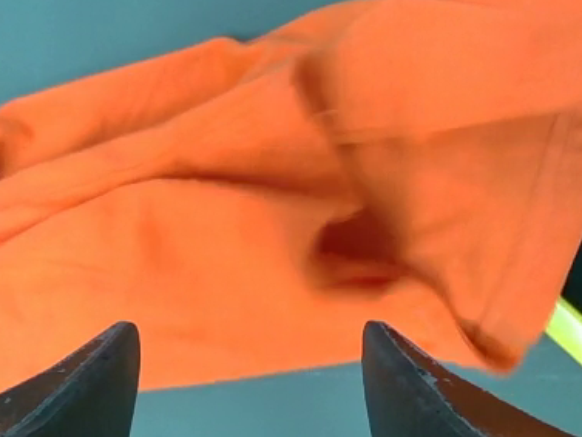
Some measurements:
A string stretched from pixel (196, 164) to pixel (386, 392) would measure 14 cm.
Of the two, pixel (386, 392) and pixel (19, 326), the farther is pixel (19, 326).
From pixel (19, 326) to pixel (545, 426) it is 24 cm.
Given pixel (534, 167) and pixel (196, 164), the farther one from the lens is pixel (196, 164).
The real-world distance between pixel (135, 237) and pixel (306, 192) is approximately 7 cm.
